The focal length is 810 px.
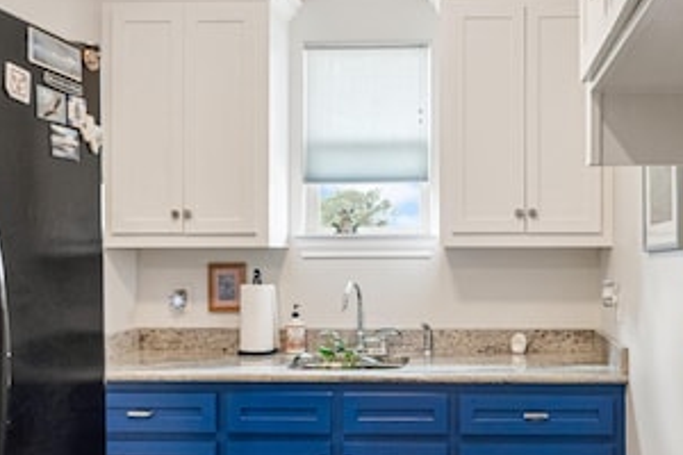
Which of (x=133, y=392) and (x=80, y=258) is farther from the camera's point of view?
(x=133, y=392)

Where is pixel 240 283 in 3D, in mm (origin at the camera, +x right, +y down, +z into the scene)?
(-450, 258, 3804)

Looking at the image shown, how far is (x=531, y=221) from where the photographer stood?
332 centimetres

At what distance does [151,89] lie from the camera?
3602mm

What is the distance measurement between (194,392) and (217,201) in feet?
2.74

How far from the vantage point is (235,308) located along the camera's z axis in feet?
12.5

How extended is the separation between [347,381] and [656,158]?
1.85 m

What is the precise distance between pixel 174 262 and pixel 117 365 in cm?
53

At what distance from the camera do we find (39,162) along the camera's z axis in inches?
59.2

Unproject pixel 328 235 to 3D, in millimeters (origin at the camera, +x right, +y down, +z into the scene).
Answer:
(-48, 39, 3790)

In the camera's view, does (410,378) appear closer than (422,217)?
Yes

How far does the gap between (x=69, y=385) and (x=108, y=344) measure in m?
2.08

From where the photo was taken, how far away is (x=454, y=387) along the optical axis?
3.00m

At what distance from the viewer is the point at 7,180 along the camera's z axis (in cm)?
142

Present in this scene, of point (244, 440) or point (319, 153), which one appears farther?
point (319, 153)

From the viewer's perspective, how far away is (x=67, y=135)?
63.0 inches

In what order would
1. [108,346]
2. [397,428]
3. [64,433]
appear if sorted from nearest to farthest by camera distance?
[64,433]
[397,428]
[108,346]

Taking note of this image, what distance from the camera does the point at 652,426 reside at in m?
2.41

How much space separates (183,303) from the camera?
12.6 feet

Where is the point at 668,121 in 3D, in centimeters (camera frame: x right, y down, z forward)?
(61, -20, 145)

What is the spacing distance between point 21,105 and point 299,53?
2486 mm

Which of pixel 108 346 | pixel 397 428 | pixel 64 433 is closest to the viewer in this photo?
pixel 64 433

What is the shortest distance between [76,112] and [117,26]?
2.12 meters
